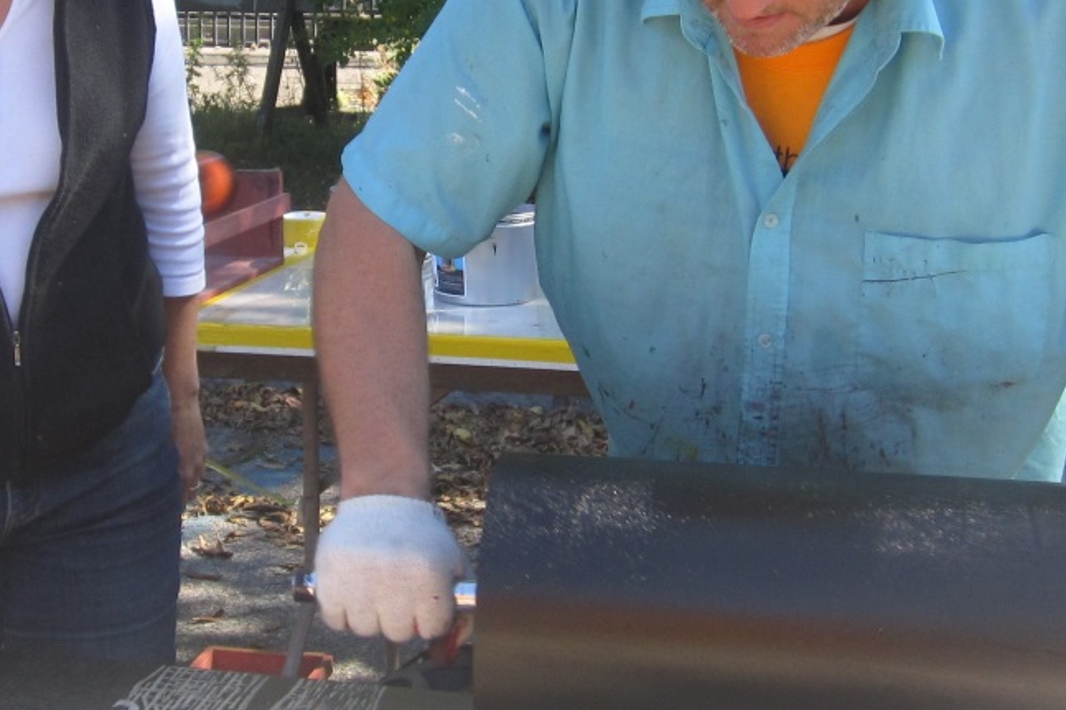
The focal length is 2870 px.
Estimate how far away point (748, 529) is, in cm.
199.7
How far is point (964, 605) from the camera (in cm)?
194.9
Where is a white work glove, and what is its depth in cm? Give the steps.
Location: (388, 567)
Endpoints: (346, 498), (427, 639)
Apparent size = sqrt((427 - 346)^2 + (639 - 498)^2) = 163 px
True size ≈ 12.0 cm
Distance = focal length * true size / apparent size = 2870 * 12.0 / 163 = 211.3 cm
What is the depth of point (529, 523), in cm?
202.8
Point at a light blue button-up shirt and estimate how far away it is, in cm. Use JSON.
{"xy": [874, 200], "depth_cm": 221.4}
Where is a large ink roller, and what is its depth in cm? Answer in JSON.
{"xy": [827, 623], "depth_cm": 195.5}
